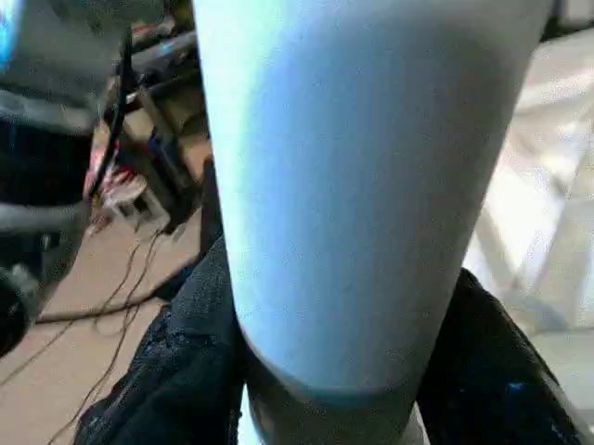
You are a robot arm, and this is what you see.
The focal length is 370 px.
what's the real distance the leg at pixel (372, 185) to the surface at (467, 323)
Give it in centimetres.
4.1 centimetres
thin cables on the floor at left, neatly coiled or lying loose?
lying loose
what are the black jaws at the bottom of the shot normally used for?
gripping and holding objects
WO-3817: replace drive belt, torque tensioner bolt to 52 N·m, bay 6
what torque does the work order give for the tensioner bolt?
The tensioner bolt torque is 52 N·m.
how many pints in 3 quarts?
6 pints
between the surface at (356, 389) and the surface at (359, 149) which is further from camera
The surface at (356, 389)
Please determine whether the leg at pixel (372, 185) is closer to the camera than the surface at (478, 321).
Yes
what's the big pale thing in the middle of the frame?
It looks like a white tapered cup.
